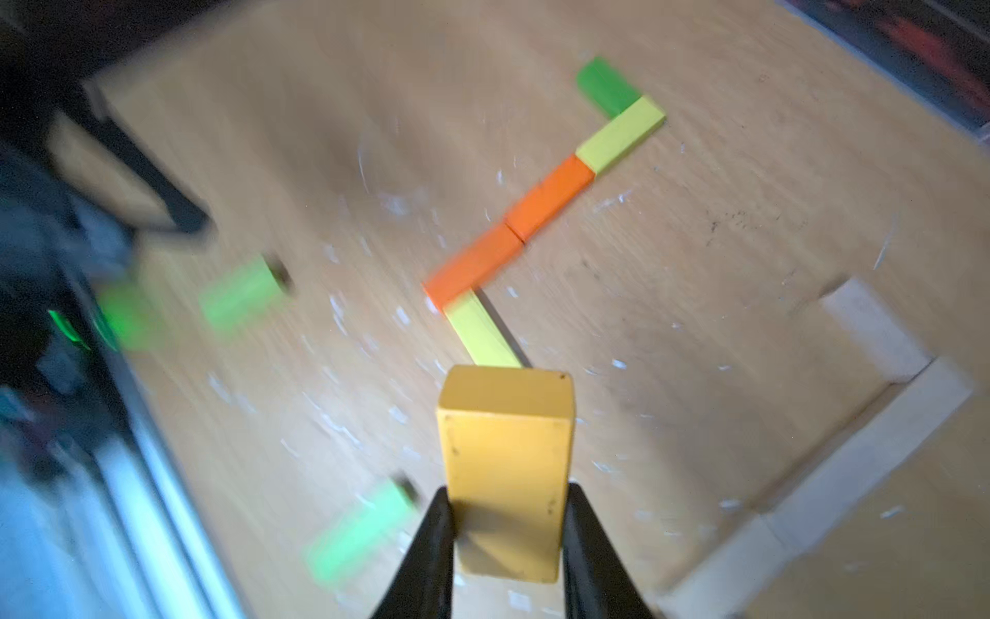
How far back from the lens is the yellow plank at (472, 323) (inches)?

Depth: 11.1 inches.

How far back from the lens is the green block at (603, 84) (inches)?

Depth: 13.4 inches.

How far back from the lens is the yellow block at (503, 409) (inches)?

Depth: 3.0 inches.

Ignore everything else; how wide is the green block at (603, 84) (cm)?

Around 3.7 centimeters, I'd say.

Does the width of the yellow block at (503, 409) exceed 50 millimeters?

No.

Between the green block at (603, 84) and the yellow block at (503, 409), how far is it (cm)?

It's about 36.0 centimeters.

